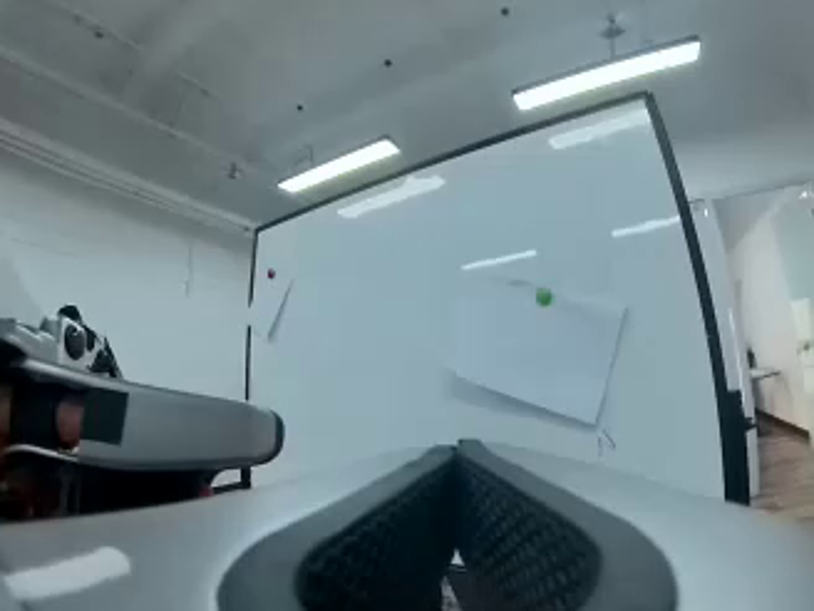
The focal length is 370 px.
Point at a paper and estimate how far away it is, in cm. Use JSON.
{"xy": [539, 351], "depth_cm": 64.2}
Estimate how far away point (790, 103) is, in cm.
301.3
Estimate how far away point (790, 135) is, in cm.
328.6
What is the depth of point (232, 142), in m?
3.483
